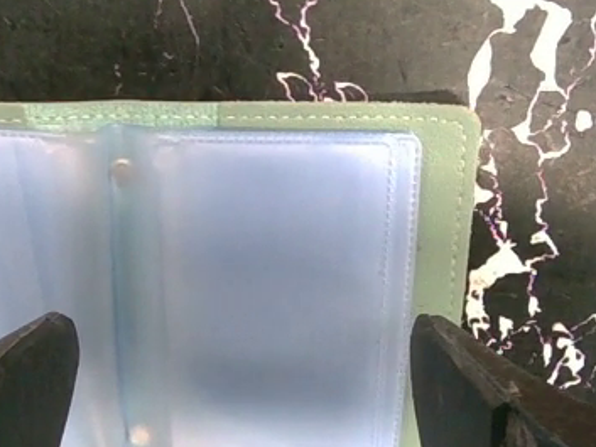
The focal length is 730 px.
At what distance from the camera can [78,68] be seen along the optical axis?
163 mm

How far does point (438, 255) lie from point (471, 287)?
1.8cm

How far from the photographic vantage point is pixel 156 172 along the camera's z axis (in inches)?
6.46

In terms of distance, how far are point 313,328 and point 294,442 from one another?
0.106ft

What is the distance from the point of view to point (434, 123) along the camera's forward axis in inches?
6.20

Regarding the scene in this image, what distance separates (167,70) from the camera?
16.4 cm

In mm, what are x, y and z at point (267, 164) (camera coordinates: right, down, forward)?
(-7, -13, 162)

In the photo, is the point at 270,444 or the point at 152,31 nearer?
the point at 152,31

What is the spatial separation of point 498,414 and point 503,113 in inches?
3.65

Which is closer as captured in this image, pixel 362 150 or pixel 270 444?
pixel 362 150

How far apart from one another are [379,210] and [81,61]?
0.07m

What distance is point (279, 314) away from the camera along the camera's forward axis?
6.91 inches

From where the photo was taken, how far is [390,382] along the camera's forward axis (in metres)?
0.18

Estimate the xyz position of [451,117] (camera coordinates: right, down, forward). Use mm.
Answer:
(33, -23, 159)

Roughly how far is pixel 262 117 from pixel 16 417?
0.08 meters

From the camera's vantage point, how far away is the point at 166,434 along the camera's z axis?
0.19 metres

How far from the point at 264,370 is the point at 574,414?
3.84 inches

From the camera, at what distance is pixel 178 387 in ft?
0.60

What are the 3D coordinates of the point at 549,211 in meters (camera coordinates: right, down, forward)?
(0.060, -0.003, 0.177)

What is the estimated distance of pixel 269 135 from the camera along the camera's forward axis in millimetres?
161

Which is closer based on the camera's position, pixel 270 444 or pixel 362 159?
pixel 362 159
